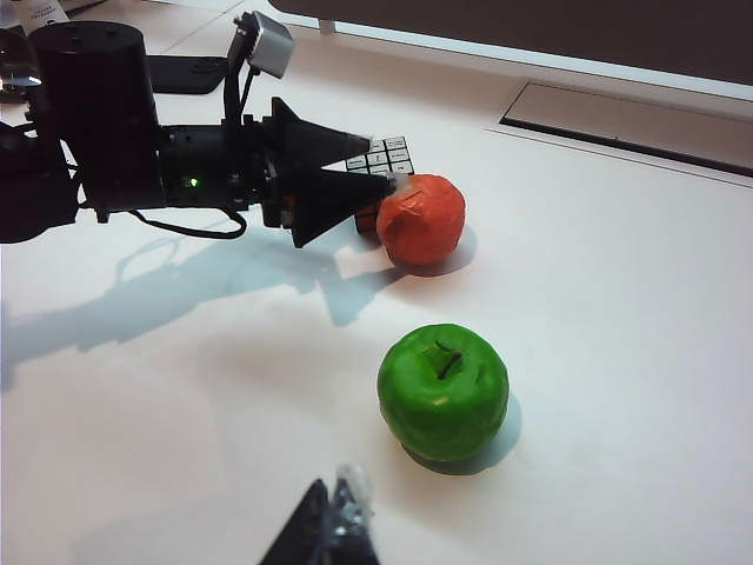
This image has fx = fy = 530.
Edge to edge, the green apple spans 78 millimeters.
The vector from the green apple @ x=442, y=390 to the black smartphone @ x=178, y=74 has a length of 614 millimeters.
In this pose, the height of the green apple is 73 millimeters.
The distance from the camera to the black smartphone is 716 millimeters.
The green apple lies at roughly 304 millimeters from the camera.
